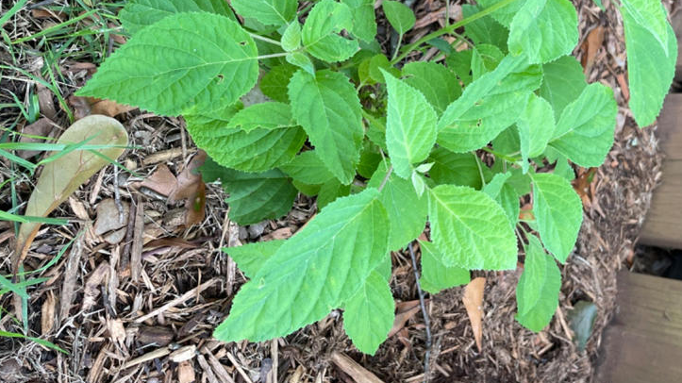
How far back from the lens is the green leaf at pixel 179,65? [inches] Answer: Approximately 25.1 inches.
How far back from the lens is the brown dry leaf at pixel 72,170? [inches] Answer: Approximately 29.9 inches.
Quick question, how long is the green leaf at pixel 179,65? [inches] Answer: Approximately 5.2 inches.
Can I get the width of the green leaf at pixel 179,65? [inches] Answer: Approximately 2.7 inches.
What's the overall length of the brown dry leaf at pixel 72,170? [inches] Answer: Approximately 6.0 inches.
